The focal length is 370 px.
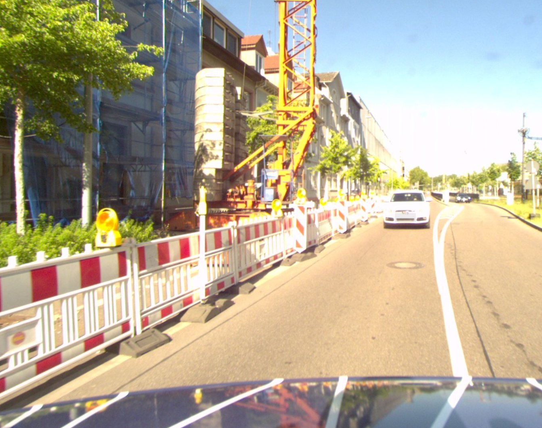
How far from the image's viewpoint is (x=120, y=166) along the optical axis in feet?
39.3

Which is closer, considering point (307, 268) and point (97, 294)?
point (97, 294)

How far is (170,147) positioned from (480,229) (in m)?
13.6

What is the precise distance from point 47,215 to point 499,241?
12.5 metres

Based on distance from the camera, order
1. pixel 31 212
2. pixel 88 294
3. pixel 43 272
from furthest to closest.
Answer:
1. pixel 31 212
2. pixel 43 272
3. pixel 88 294

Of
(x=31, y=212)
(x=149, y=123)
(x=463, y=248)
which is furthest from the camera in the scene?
(x=149, y=123)

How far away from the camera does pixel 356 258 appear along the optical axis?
30.9 ft

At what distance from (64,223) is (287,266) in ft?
19.1

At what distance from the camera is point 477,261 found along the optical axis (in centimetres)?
794

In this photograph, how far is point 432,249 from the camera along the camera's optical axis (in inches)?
393

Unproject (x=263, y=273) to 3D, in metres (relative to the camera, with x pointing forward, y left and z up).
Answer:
(7.14, 0.04, -1.11)

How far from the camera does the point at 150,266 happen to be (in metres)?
4.46

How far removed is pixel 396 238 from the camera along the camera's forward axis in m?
12.6

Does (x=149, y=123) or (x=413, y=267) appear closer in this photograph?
(x=413, y=267)

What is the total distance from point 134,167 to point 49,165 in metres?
2.07

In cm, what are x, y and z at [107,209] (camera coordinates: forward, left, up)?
(1368, 523, 18)

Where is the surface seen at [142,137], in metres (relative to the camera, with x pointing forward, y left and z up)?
(12.97, 3.97, 2.55)

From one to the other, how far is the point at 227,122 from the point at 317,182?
2521 cm

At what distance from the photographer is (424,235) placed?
42.9 feet

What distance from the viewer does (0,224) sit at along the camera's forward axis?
35.0 feet

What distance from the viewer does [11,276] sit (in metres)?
6.25

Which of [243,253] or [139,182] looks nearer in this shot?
[243,253]

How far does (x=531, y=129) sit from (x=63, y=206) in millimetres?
39341
